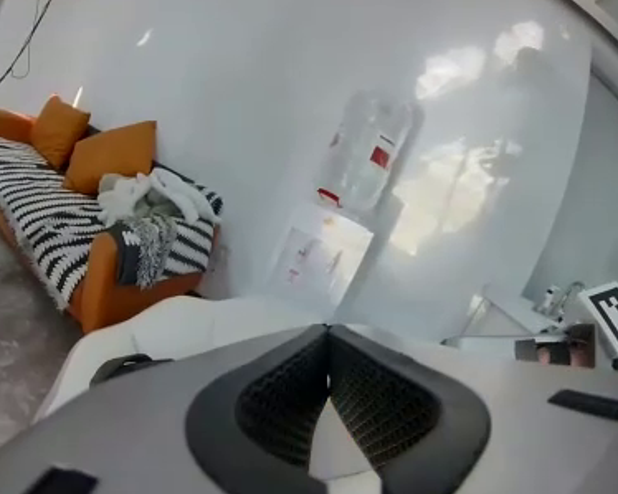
Report the depth value at the spot at pixel (504, 99). Report lengths in inches. Roughly is fine. Tell me briefly.
Answer:
Close to 36 in.
What distance is the spot at pixel (266, 118) from the camera at (inches)? Roughly is fine. Tell me briefly.
Answer:
About 42 in from the camera.
Can you tell how far the spot at pixel (427, 60) is from the camera (inches)? Roughly is fine. Tell me briefly.
Answer:
Approximately 36 in.
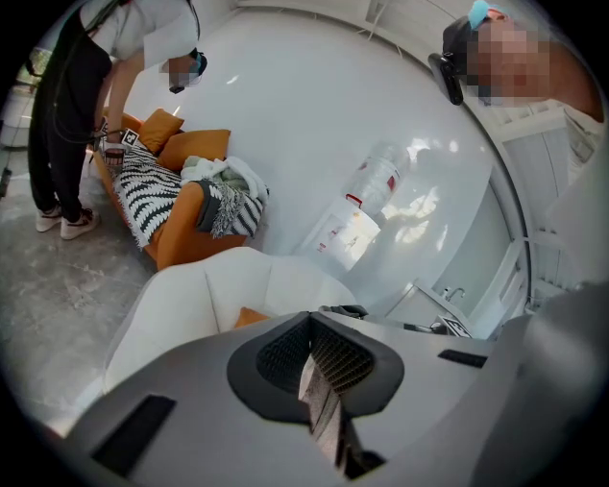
Report the depth value at the spot at pixel (398, 181). Report lengths in inches. Roughly is fine. Tell me briefly.
Answer:
Close to 28 in.
What distance is the spot at pixel (383, 300) from the camera at (inches)? Roughly is fine. Tell me briefly.
Answer:
About 44 in from the camera.
Can you tell how far the spot at pixel (251, 173) is from the camera (inches)? Roughly is fine. Tell me briefly.
Answer:
Approximately 28 in.
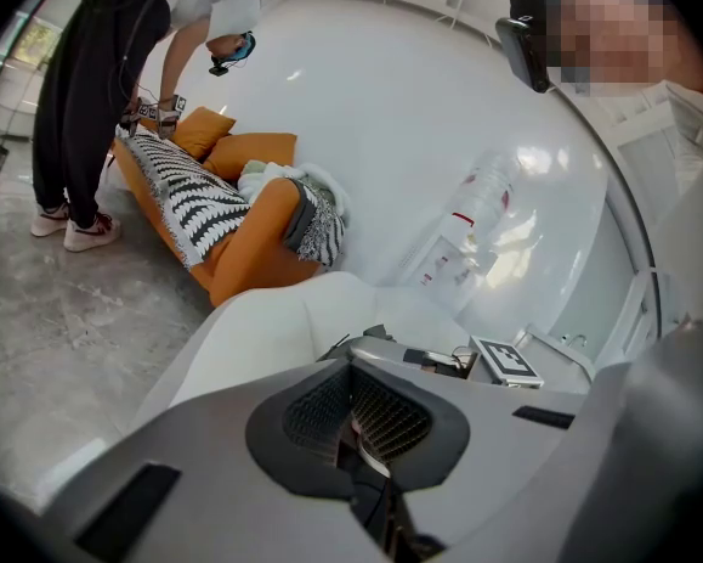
Report the depth value at the spot at pixel (499, 279). Report lengths in inches. Roughly is fine. Tell me briefly.
Answer:
Close to 37 in.
What distance is the spot at pixel (455, 119) from the camera at (inches)? Roughly is fine. Tell me briefly.
Answer:
About 32 in from the camera.
Can you tell how far the orange sofa at (228, 246) is from the camera (inches)? Roughly is fine. Tell me briefly.
Answer:
Approximately 15 in.
